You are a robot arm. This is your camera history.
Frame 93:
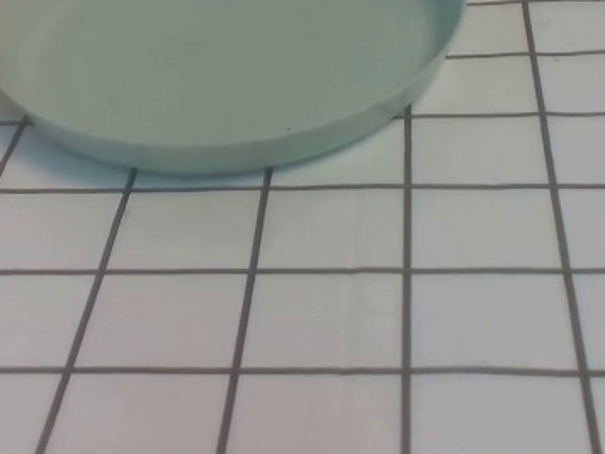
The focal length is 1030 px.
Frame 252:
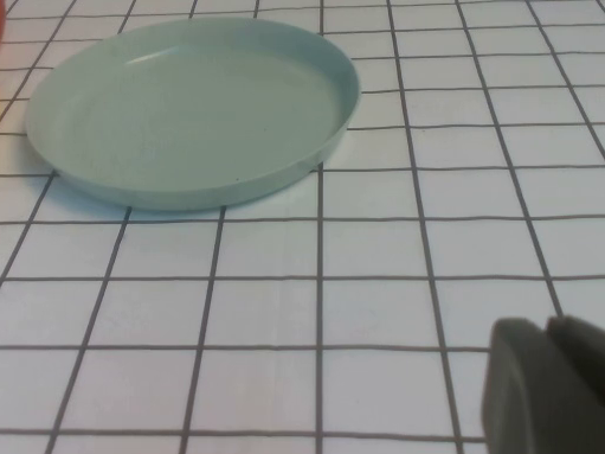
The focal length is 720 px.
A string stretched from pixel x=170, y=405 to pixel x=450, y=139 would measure 8.5 inches.
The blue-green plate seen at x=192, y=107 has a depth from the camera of 16.7 inches.
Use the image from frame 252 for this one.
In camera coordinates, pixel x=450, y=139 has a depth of 15.6 inches.
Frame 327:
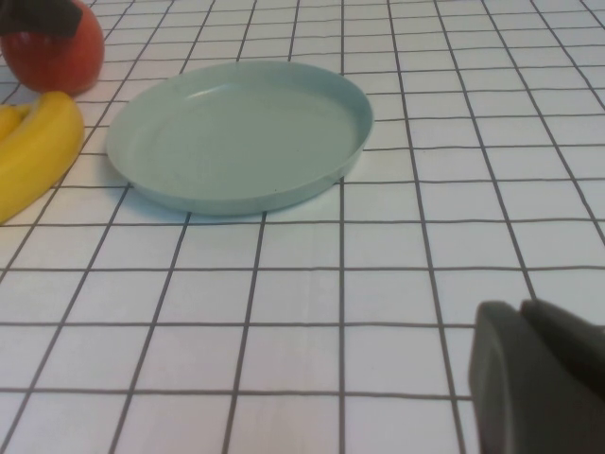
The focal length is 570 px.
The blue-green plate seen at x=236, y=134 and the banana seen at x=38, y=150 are 5.3 inches apart.
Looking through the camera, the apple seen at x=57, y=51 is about 16.7 inches away.
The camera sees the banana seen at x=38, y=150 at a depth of 14.5 inches.
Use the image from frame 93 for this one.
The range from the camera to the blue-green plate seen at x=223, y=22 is 16.8 inches.
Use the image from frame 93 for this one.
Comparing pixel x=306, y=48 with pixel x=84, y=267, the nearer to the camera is pixel x=84, y=267.
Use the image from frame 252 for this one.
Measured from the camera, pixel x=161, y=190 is 13.2 inches away.
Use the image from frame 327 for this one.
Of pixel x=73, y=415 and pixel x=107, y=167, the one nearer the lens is pixel x=73, y=415.
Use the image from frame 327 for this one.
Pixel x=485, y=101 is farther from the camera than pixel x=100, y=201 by 2.8 inches.
